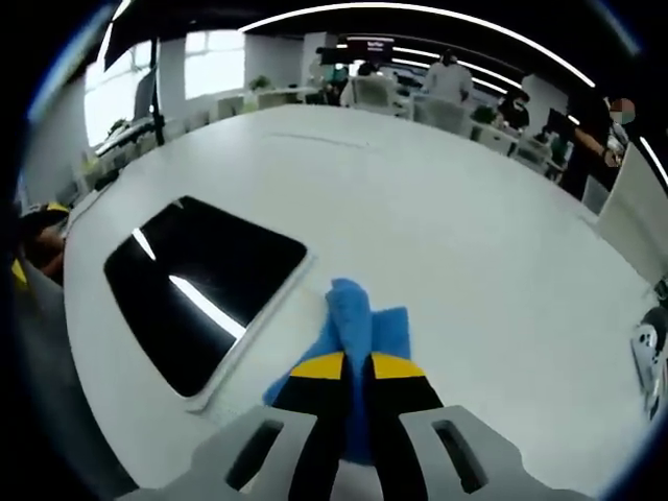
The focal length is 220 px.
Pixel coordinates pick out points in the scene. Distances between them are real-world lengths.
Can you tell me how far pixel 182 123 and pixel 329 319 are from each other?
5.136 m

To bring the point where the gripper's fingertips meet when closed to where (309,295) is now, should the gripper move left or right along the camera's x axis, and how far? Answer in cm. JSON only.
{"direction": "left", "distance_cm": 3.8}

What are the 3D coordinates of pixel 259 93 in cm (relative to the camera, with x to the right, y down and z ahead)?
(-144.3, -273.5, 276.0)

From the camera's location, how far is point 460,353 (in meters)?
0.134

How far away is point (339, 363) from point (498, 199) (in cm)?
40.7

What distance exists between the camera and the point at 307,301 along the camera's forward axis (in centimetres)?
15.7

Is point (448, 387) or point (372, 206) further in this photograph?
point (372, 206)

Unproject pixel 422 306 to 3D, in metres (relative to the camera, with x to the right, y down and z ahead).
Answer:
(0.060, 0.039, 0.162)

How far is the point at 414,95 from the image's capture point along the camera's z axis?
4.049ft

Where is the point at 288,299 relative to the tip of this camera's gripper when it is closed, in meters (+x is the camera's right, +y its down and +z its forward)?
(-0.052, -0.024, 0.027)

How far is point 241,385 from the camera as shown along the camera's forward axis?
10.7 centimetres

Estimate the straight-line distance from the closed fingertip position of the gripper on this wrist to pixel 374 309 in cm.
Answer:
3.5

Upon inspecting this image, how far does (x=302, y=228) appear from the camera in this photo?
0.216 meters

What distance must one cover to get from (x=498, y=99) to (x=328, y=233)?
5864mm

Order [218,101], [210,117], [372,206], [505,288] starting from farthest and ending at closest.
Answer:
1. [210,117]
2. [218,101]
3. [372,206]
4. [505,288]

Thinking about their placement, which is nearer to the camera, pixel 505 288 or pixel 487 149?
pixel 505 288

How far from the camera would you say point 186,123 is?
303.2cm

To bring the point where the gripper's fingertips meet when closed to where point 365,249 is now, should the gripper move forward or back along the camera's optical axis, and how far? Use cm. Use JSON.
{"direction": "forward", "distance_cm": 7.4}

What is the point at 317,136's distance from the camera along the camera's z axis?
18.50 inches

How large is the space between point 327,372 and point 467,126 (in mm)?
1671

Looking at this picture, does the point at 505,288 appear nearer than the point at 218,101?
Yes

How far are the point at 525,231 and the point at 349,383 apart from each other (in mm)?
355

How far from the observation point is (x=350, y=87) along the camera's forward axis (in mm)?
1710

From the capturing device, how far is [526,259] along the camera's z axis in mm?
218

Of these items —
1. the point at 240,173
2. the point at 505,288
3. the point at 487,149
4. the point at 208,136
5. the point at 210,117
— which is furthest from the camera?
the point at 210,117

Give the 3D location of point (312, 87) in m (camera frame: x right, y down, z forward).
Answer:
(-0.632, -3.267, 3.322)

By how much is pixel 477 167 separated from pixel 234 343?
1.953 ft
